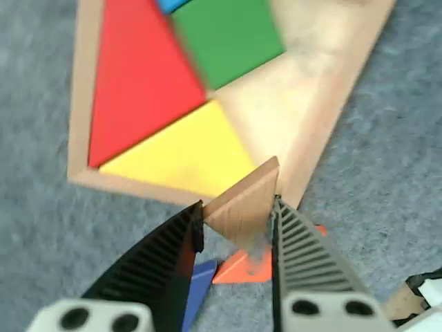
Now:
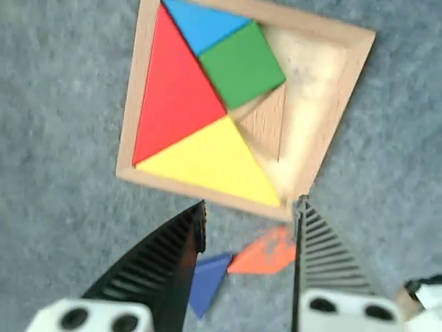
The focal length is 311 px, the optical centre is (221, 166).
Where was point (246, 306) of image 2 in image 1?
[235, 316]
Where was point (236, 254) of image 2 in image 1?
[221, 263]
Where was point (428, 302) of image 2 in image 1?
[433, 298]
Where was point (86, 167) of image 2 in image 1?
[28, 169]
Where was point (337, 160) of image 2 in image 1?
[338, 149]
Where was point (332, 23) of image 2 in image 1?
out of view
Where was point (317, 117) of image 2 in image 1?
[318, 98]
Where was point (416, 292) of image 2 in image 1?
[420, 288]
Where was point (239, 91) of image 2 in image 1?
[224, 67]
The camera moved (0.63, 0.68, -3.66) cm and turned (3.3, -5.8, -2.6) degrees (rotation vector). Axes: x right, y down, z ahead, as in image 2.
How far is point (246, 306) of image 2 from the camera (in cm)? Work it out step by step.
Match in image 1: (235, 316)
Lens distortion: small
With the camera's turn undone = (235, 316) rotated by (-3.3, 5.8, 2.6) degrees = (260, 341)
Shift in y = 341 - 306 = 35 px
Pixels from centre = 341 - 166 = 175 px
Depth = (focal length * move down - pixels from centre * move ahead) / shift = (311 * 0.68 - 175 * (-3.66)) / 35 = (211.48 - (-640.5)) / 35 = 851.98 / 35 = 24.3 cm
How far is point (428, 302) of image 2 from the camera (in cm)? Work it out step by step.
Match in image 1: (433, 298)
Lens distortion: small
With the camera's turn undone = (433, 298) rotated by (-3.3, 5.8, 2.6) degrees = (482, 343)
Shift in x = 482 - 428 = 54 px
Pixels from centre = 482 - 221 = 261 px
Depth = (focal length * move right - pixels from centre * move ahead) / shift = (311 * 0.63 - 261 * (-3.66)) / 54 = (195.93 - (-955.26)) / 54 = 1151.19 / 54 = 21.3 cm
